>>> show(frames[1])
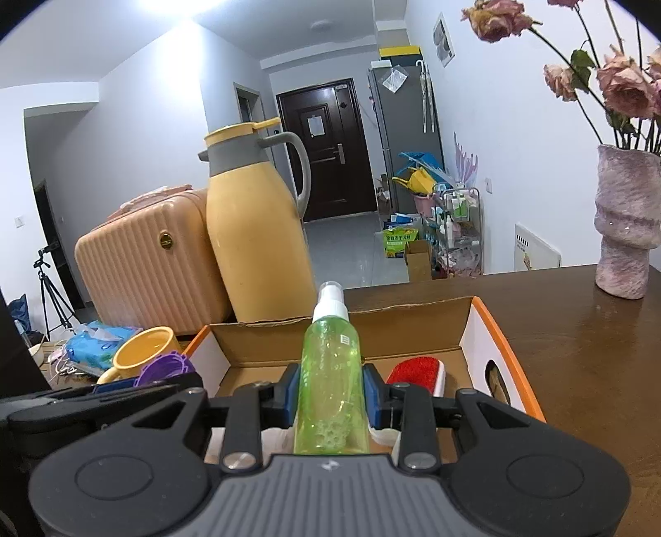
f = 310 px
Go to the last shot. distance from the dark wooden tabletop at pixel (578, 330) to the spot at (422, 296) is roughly 0.25 m
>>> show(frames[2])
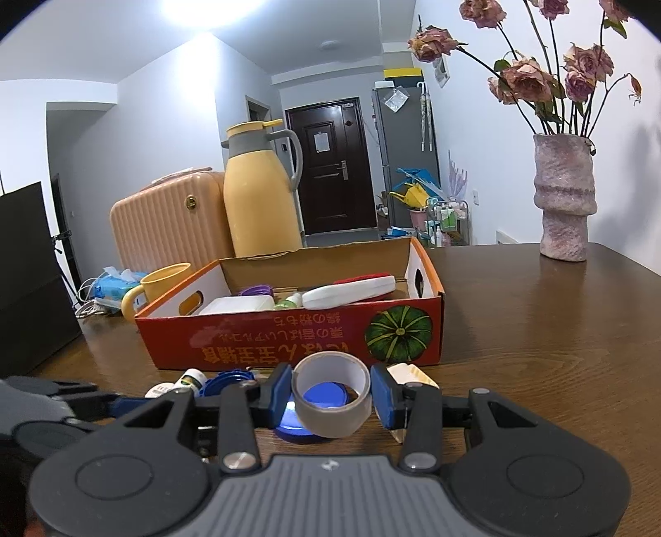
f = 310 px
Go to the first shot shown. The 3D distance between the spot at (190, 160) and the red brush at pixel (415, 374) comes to 2.79 m.
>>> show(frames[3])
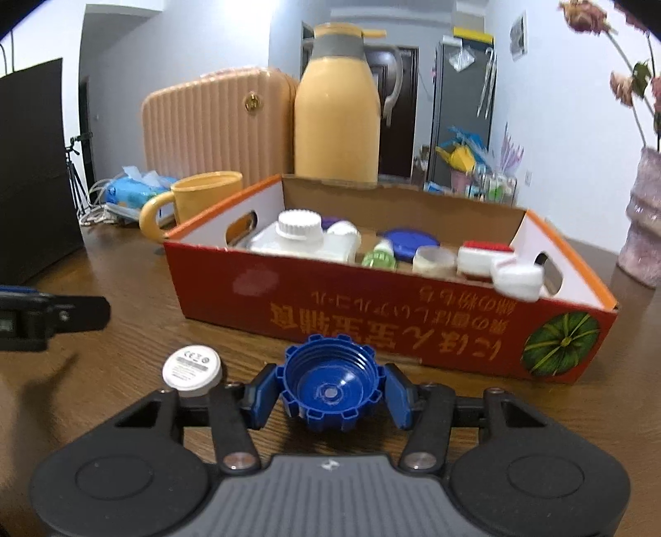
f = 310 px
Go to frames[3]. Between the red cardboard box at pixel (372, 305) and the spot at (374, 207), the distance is 0.22 m.
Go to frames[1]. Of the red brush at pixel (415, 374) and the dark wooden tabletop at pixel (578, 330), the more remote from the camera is the dark wooden tabletop.
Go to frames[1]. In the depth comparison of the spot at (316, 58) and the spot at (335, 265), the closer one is the spot at (335, 265).
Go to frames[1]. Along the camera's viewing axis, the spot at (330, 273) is 2.81 m out.
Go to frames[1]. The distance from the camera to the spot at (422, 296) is 0.47 m.
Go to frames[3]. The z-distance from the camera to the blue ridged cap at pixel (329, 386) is 0.14 m.
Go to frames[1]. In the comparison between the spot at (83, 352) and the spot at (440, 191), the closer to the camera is the spot at (83, 352).
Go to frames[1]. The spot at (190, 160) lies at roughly 2.34 m from the camera.
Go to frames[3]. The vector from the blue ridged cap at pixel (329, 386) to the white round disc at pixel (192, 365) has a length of 0.10 m.
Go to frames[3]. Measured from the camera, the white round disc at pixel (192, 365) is 0.18 m away.
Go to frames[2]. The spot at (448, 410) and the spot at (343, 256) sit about 0.39 m from each other.
